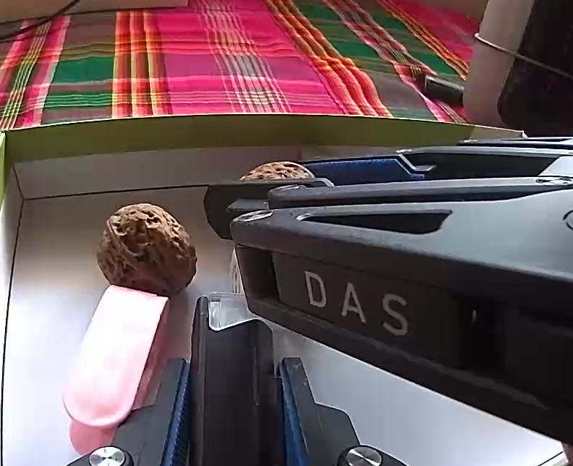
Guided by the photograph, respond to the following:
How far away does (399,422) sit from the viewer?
13.3 cm

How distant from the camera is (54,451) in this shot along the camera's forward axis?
4.01 inches

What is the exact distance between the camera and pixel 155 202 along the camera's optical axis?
0.171 m

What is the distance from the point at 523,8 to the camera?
0.210 meters

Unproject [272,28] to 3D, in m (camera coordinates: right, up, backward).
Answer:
(-0.008, 0.158, -0.323)

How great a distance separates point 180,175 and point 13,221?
0.067 meters

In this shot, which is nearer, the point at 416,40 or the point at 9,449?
the point at 9,449

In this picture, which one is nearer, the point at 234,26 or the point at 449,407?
the point at 449,407

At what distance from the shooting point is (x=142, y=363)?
103mm

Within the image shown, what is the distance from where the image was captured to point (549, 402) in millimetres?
41

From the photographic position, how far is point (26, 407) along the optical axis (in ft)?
0.353

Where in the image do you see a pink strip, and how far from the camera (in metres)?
(116, 369), 0.100 metres

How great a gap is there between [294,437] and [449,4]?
58.0cm

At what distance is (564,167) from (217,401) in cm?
9.4

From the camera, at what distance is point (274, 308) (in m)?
0.079

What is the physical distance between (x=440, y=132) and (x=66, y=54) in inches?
8.92

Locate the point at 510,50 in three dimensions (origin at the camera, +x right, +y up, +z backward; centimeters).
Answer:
(13.4, 10.7, -22.7)
